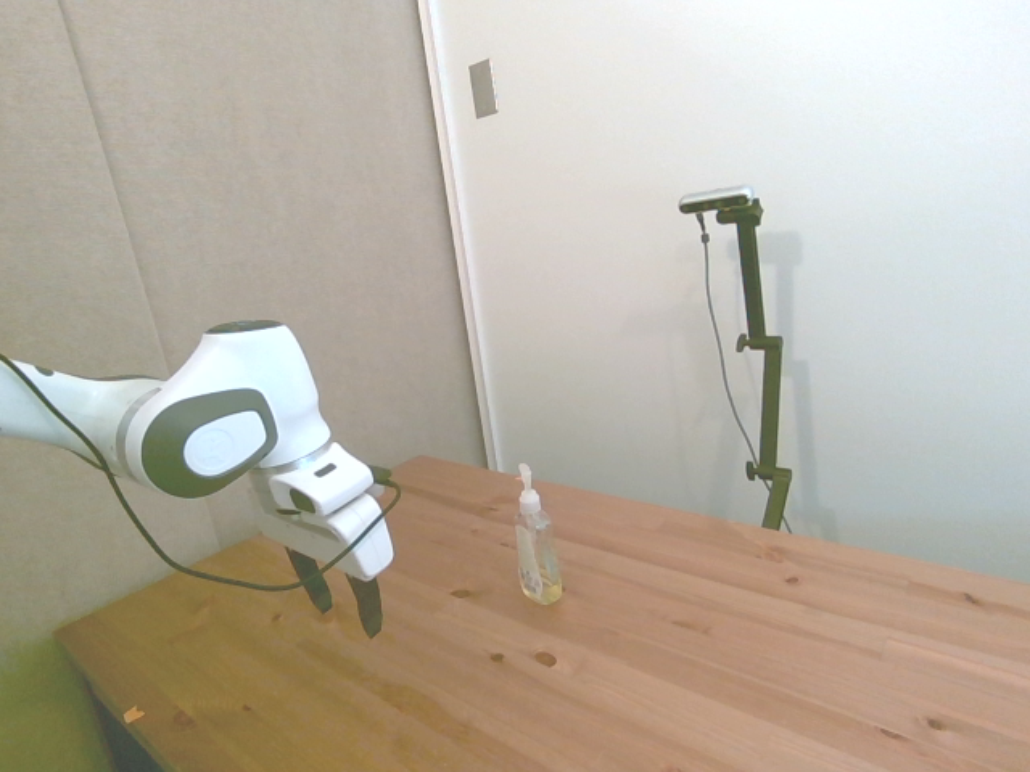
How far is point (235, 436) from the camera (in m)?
0.537
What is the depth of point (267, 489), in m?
0.611
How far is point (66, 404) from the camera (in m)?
0.547
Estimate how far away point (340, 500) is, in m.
0.588
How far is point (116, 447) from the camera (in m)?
0.537
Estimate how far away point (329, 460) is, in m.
0.621
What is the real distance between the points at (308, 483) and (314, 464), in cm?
2.6
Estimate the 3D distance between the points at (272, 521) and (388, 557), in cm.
16.1
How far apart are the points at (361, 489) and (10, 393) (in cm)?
29.0
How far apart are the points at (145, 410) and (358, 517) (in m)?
0.201
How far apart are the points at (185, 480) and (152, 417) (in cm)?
5.7
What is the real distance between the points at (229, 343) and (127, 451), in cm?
11.9
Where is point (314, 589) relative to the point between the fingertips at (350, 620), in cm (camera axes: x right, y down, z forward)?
-4.2, -3.2, 0.8
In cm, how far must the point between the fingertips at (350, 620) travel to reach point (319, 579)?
5.7
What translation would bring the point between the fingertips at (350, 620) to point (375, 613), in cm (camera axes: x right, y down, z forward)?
3.7, -2.1, -3.8
